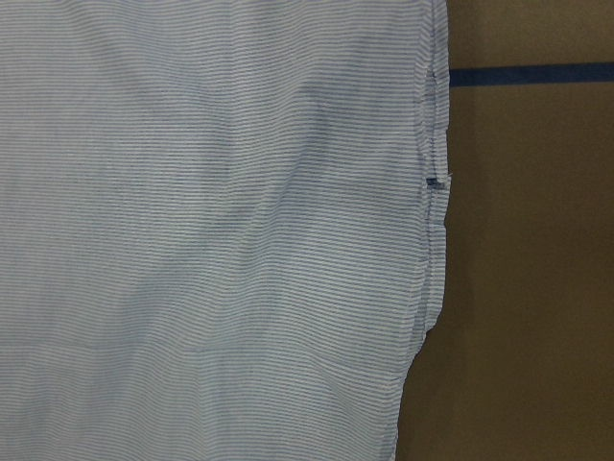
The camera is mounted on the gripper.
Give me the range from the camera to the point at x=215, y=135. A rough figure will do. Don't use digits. Two hundred eighty-four millimetres.
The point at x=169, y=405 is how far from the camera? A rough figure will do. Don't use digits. Two hundred ninety-four millimetres.
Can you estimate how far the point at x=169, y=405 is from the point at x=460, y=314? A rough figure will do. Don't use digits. One hundred ninety-six millimetres.
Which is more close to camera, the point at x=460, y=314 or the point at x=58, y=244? The point at x=460, y=314.
